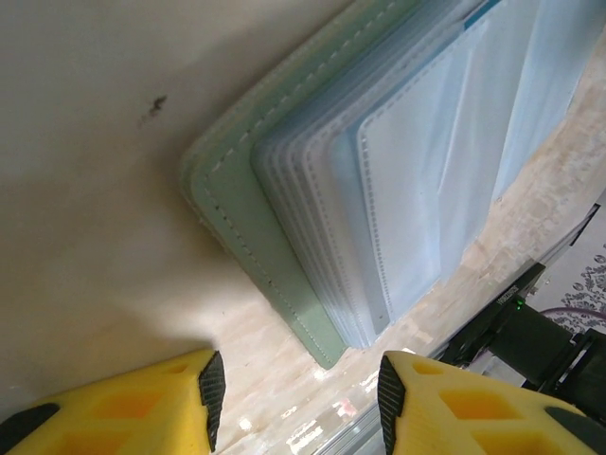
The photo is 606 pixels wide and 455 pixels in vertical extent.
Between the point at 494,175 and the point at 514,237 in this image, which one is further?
the point at 514,237

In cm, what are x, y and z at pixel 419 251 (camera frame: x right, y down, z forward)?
(3.5, 0.6, 10.4)

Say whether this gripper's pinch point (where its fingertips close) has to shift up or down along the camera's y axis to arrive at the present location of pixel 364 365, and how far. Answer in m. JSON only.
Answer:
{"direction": "down", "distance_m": 0.032}

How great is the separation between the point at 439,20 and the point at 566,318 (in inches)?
29.18

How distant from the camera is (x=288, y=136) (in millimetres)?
55

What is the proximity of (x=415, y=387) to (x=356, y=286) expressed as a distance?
0.027 metres

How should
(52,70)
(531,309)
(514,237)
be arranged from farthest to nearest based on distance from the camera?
1. (531,309)
2. (514,237)
3. (52,70)

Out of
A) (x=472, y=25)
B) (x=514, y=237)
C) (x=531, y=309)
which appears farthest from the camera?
(x=531, y=309)

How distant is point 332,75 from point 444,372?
6.2 centimetres

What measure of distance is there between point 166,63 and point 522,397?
0.080 meters

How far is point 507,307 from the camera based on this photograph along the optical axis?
37.0 cm

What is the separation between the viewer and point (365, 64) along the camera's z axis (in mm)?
60

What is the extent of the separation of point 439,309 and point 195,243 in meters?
0.197

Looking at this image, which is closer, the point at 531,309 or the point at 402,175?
the point at 402,175

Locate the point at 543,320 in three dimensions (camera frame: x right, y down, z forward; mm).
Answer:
(241, 88, 359)

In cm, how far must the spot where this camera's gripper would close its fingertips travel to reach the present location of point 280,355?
2.5

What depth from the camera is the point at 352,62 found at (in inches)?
2.44

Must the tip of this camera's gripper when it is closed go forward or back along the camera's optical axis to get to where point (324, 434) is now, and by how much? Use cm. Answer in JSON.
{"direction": "forward", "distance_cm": 11.1}

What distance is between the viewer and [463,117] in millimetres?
78

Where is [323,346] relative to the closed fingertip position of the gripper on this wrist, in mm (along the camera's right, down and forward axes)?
(7, 1, 21)

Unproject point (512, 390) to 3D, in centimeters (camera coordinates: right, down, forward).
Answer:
(4.0, 3.0, 6.9)

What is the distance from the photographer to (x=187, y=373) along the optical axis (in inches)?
2.96

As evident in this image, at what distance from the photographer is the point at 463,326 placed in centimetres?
33.1

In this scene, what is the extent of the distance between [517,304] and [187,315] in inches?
15.23

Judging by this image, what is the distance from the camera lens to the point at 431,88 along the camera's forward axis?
0.063 m

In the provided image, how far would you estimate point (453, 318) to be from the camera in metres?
0.272

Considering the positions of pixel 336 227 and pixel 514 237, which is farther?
pixel 514 237
